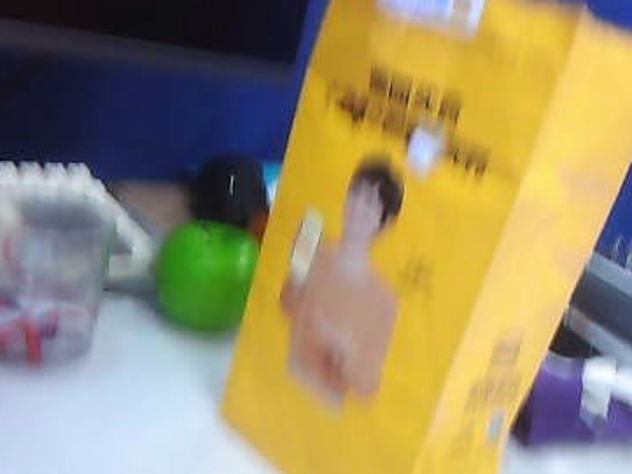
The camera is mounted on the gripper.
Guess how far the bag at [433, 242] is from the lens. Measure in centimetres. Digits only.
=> 37.1
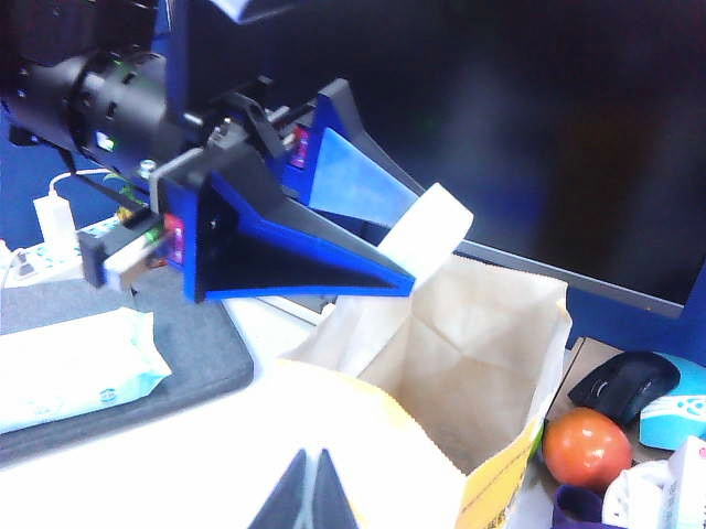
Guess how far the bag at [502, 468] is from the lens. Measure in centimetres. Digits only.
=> 19.8
